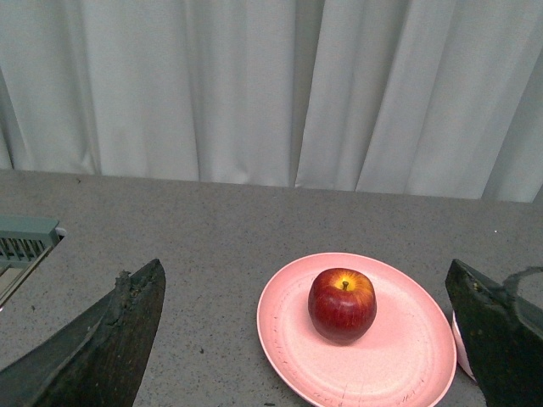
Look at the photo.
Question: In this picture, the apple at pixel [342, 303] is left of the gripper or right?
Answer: right

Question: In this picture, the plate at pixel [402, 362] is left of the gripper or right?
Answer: right

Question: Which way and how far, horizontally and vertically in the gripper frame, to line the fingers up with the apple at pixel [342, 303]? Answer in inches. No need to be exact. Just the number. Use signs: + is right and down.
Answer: 3, 8

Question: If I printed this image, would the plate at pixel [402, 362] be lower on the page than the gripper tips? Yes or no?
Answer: Yes

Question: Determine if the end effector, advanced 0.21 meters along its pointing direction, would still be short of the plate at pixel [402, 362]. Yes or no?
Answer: No

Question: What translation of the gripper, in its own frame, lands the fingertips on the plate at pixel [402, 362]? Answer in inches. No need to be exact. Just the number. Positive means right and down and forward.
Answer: 5, 11, 6

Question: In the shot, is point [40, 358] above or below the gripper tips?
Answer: Below

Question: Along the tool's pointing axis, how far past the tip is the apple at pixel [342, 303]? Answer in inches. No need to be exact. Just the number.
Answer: 7

